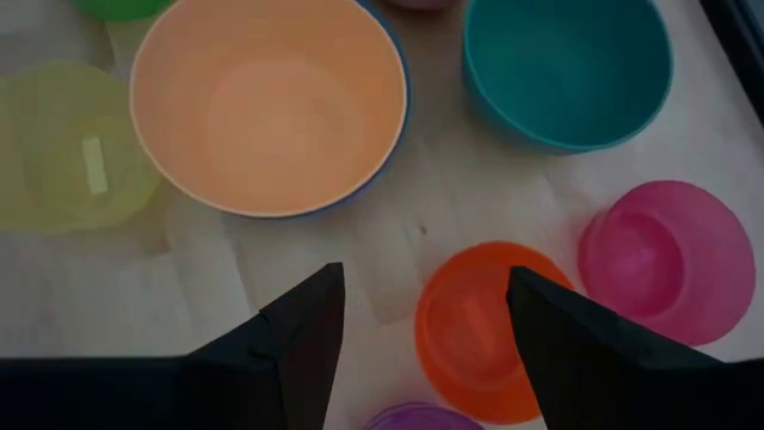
If you stood in front of the camera, facing it, which way, right or left, would you turn your head to look straight at the magenta bowl near column 669, row 275?
left
Imagine arms parked at each side of the frame. Which arm, left or right, would need to stretch less to reach the magenta bowl near column 669, row 275?
right
